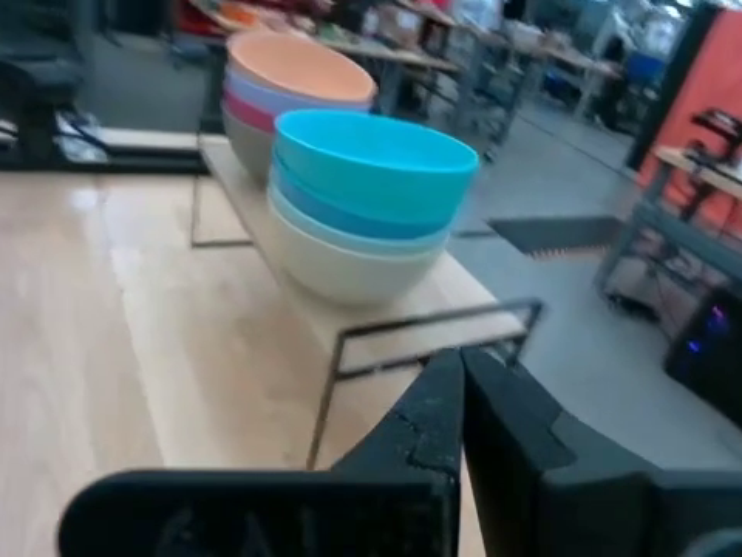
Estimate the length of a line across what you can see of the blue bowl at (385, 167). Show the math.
Real size ≈ 13.1 cm
Opposite edges: (275, 145), (467, 187)
Size in the image = √((467 - 275)² + (187 - 145)²) = 197 px
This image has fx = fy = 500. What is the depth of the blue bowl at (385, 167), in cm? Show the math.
Distance from the camera = focal length · real size / size in the image = 500 · 13.1 / 197 = 33.2 cm
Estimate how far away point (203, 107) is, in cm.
340.8
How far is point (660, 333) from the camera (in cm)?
255.3
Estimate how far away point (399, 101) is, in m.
4.203
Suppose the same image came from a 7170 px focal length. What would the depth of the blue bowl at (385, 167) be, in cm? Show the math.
Distance from the camera = focal length · real size / size in the image = 7170 · 13.1 / 197 = 476.8 cm
